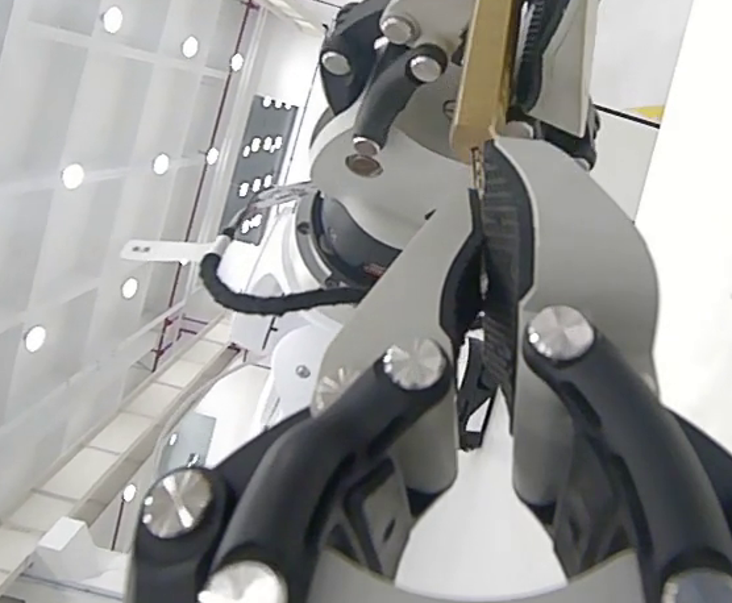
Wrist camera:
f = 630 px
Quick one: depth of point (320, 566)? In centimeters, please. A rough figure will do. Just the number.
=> 7
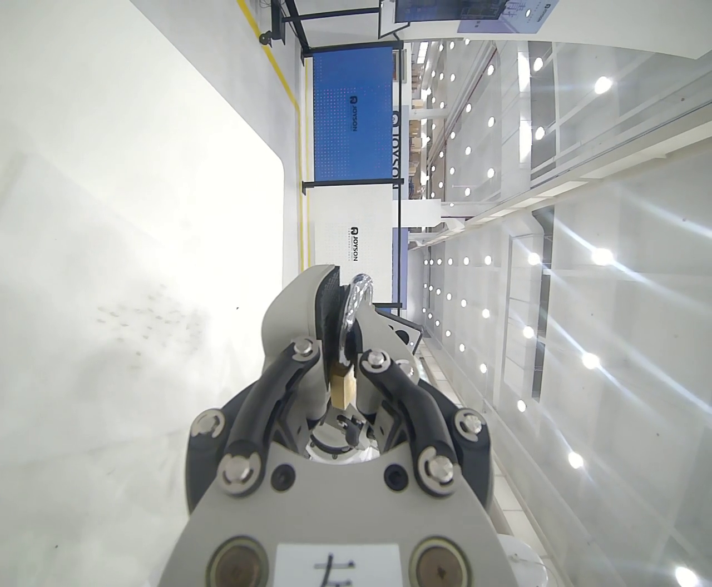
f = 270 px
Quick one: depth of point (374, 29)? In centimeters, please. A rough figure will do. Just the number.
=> 255
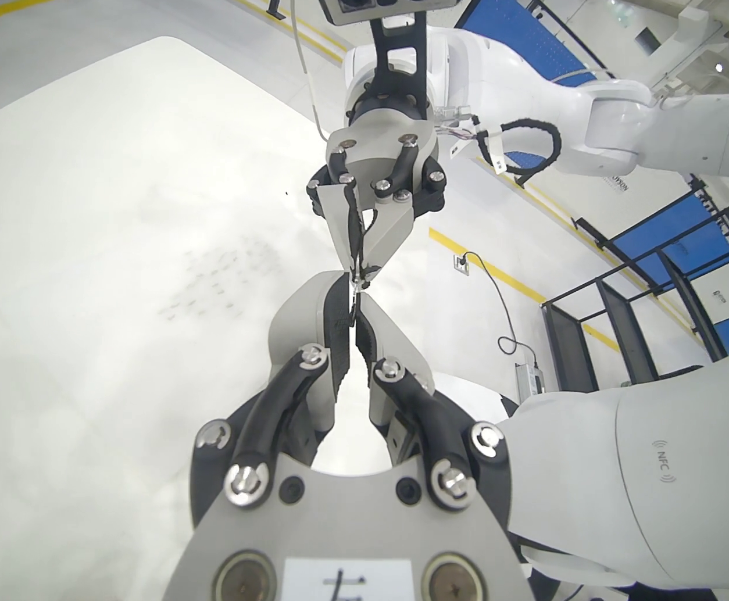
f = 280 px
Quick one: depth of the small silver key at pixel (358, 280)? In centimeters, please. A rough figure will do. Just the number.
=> 14
